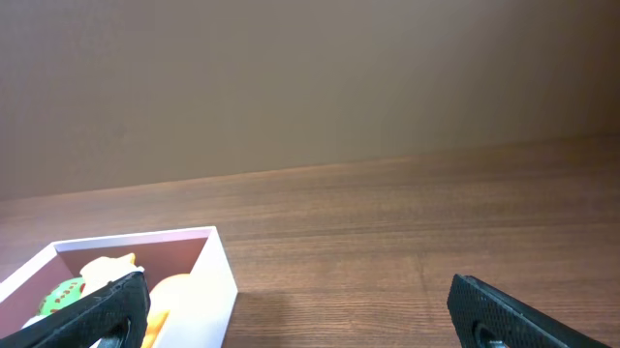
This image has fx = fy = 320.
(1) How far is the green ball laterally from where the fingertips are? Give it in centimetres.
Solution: 23.5 left
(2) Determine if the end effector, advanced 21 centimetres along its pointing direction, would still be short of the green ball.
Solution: no
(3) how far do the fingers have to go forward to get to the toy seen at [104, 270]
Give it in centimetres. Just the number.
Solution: 14.9
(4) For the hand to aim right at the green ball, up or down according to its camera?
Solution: down
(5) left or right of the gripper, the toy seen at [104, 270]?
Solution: left
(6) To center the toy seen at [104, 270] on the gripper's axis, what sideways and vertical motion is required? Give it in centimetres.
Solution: 18.7 left and 12.8 down
